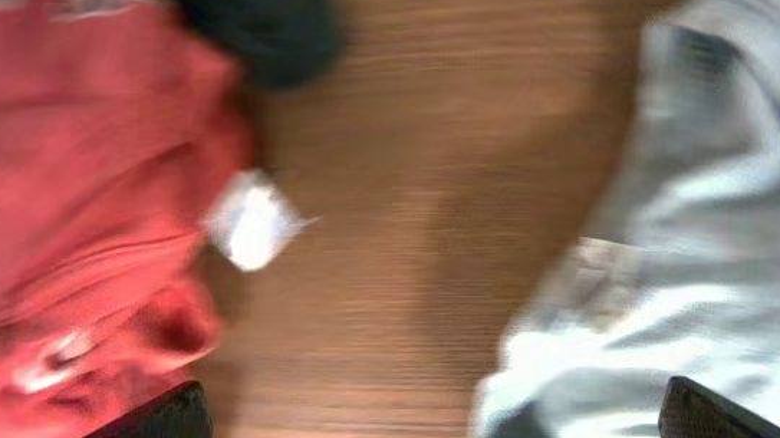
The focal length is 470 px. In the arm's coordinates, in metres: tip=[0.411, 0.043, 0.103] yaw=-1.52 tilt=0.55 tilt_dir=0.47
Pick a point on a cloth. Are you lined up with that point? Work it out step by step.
Cloth: pixel (114, 144)
Spot straight below the gripper: (496, 331)
Gap right in the image ≈ -0.140 m
Gap up in the image ≈ 0.072 m
Image right, in the arm's axes = (cos(yaw), sin(yaw)) = (cos(-1.52), sin(-1.52)) = (0.051, -0.999)
Image up, in the arm's axes = (-sin(yaw), cos(yaw)) = (0.999, 0.051)
Move = gap right · image right + gap up · image up = -0.140 · (0.051, -0.999) + 0.072 · (0.999, 0.051) = (0.065, 0.144) m
Target = tip + move = (0.411, 0.043) + (0.065, 0.144) = (0.476, 0.187) m
Distance to move = √(0.065² + 0.144²) = 0.158 m
Lined up (within 0.02 m)? 0.158 ≥ 0.02, so no
